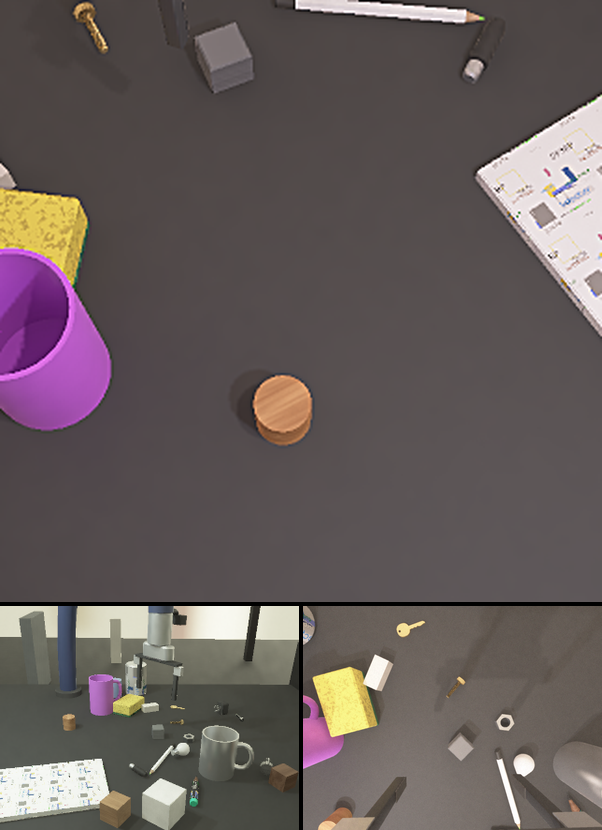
Distance of pixel (x=320, y=804) from the lens? A rough figure will do.
around 296mm
What is the depth value of the sponge at (x=345, y=701)? A rough figure will do.
around 246mm
Please tell me the depth of the bulb at (x=523, y=764) as seen from the camera. A rough figure will do.
around 258mm
Where along the depth axis is the key at (x=407, y=628), counting from the camera? A rough figure will do.
around 271mm
From the block at (x=377, y=673), how far is the bolt at (x=456, y=686)? A rough figure will do.
around 126mm
distance camera the block at (x=377, y=673)
A rough figure will do.
around 260mm
Estimate how far the sponge at (x=345, y=701) lies from the key at (x=407, y=628) in the physical scene. A rough figure will do.
around 151mm
